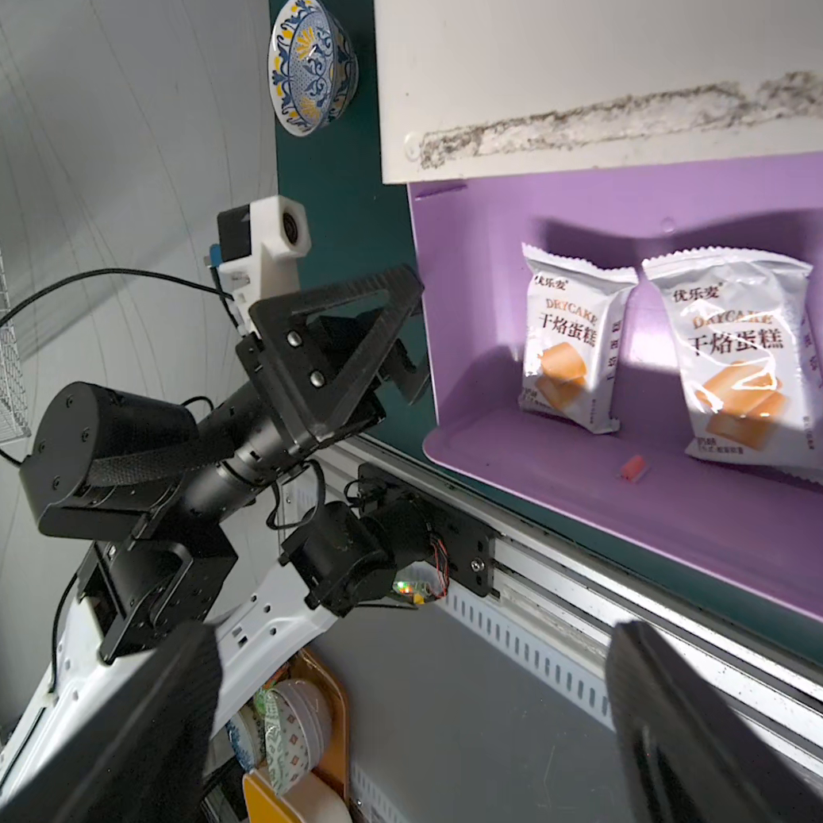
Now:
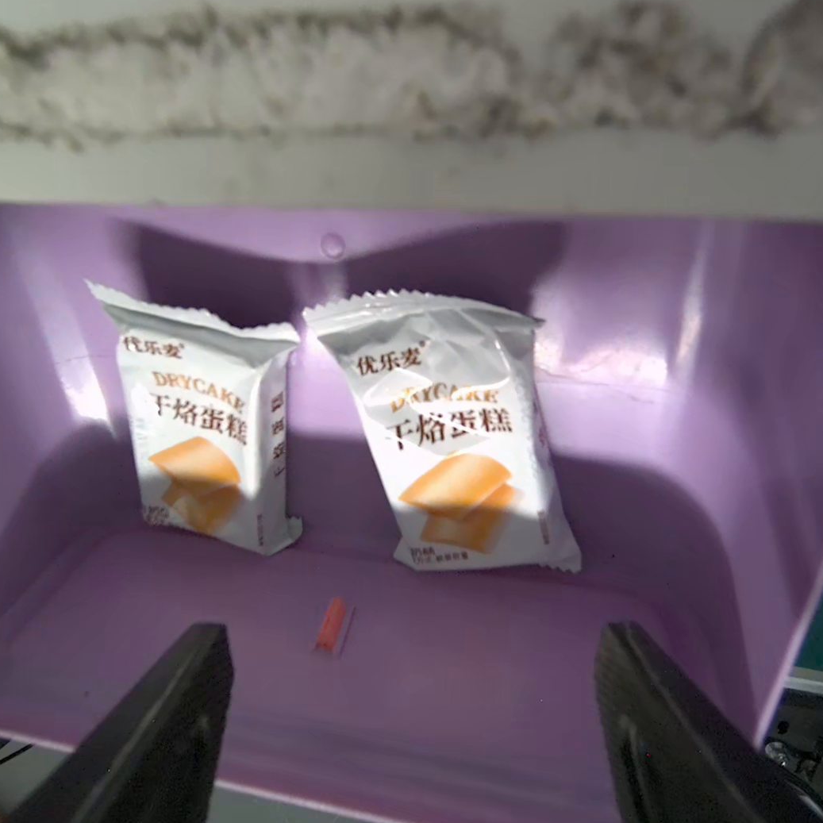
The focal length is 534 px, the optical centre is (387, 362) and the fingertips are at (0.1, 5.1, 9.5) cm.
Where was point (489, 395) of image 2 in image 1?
[766, 319]
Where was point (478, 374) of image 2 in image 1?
[759, 303]
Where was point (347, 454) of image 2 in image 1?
[661, 381]
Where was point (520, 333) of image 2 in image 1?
[793, 275]
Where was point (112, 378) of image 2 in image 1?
[520, 312]
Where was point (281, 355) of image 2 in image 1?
[624, 291]
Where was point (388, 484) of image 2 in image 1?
[688, 395]
